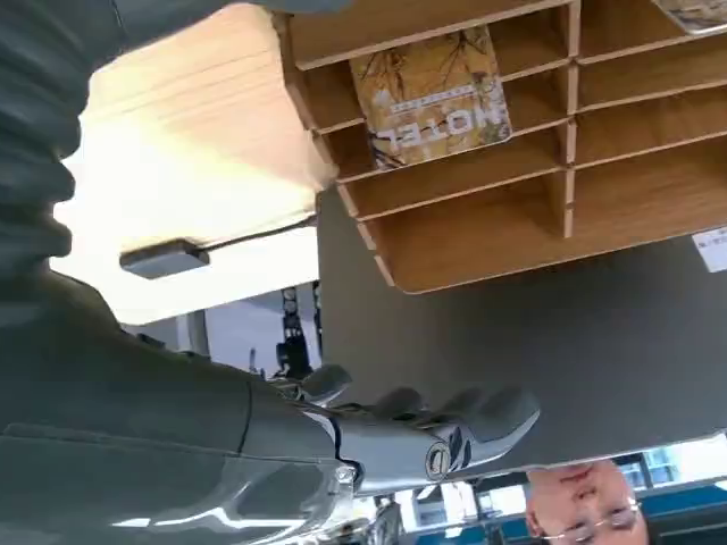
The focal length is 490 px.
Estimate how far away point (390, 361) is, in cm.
33.6
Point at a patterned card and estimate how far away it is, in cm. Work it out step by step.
Position in the image: (428, 82)
Opposite edges: (365, 115), (500, 82)
Span in pixels = √((500 − 365)² + (115 − 82)²) = 139 px
Physical span ≈ 5.2 cm
Distance from the camera = focal length × physical span / span in pixels = 490 × 5.2 / 139 = 18.3 cm
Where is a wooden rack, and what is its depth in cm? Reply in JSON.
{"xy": [652, 108], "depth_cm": 21.9}
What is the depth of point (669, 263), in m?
0.32
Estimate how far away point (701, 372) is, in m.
0.28
